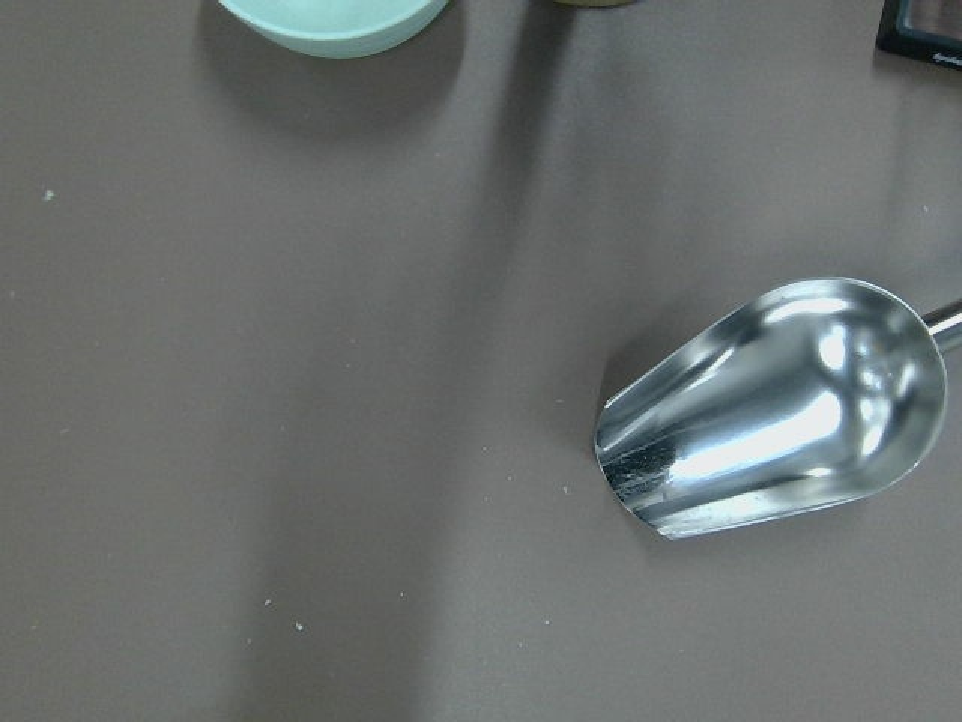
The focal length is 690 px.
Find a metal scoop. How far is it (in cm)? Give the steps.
Location: (774, 406)
Edges: (759, 296), (809, 511)
Span in the image = sqrt((809 - 759)**2 + (511 - 296)**2) = 221 px
Physical span ~ 9.8 cm
Depth = focal length * physical span / span in the image = 690 * 9.8 / 221 = 30.6 cm
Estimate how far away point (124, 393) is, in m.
0.338
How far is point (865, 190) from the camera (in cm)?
34.2
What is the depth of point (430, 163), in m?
0.345
